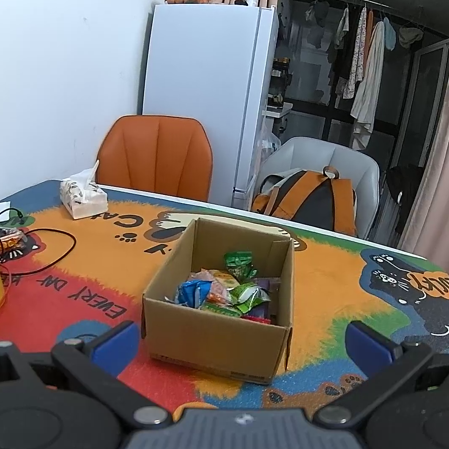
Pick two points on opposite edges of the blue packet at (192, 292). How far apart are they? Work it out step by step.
Actual size ≈ 3.6 cm
Endpoints: (177, 288), (206, 296)
Apparent size = √((206 - 177)² + (296 - 288)²) = 30 px
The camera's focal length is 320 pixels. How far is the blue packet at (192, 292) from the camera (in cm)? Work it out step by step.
Depth = focal length · actual size / apparent size = 320 · 3.6 / 30 = 38.4 cm
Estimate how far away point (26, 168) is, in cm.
76.2
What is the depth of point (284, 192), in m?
1.068
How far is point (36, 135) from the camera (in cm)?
76.4
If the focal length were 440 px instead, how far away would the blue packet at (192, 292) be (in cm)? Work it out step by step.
Depth = focal length · actual size / apparent size = 440 · 3.6 / 30 = 52.8 cm
